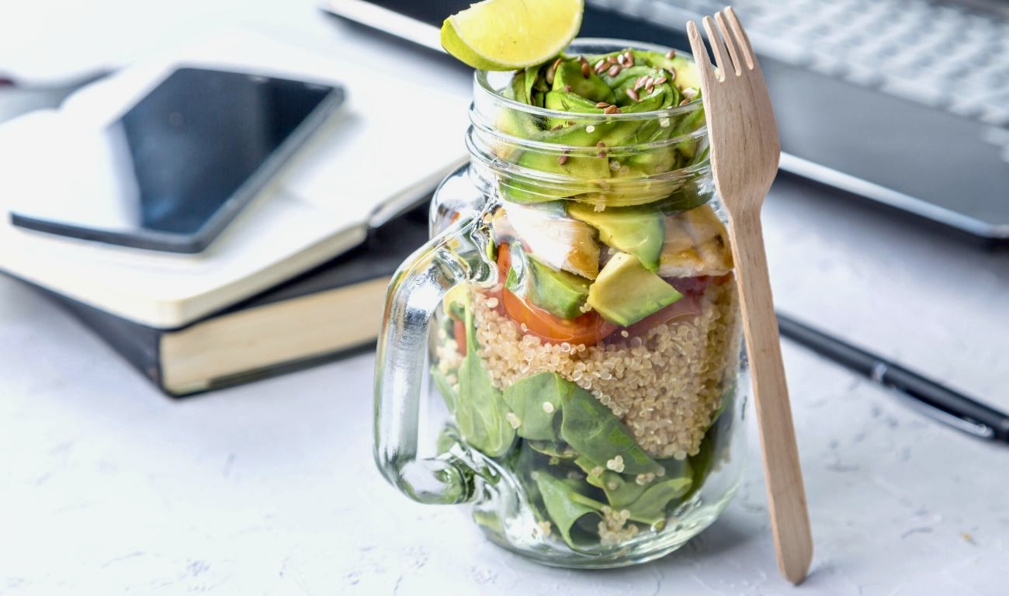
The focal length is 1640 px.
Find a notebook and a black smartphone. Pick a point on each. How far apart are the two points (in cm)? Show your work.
Notebook: at (268, 319), depth ~ 55.6 cm
Black smartphone: at (184, 158), depth ~ 60.7 cm
Offset across the image ~ 7.0 cm
Depth offset = 60.7 - 55.6 = 5.1 cm
Straight-line distance = sqrt(offset across the image**2 + depth offset**2) = sqrt(7.0**2 + 5.1**2) = 8.7 cm
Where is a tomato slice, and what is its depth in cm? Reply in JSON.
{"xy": [547, 320], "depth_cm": 44.5}
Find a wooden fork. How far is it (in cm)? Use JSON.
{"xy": [743, 205], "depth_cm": 44.2}
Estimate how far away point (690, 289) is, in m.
0.449
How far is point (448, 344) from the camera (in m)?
0.487
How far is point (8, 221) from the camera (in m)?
0.574
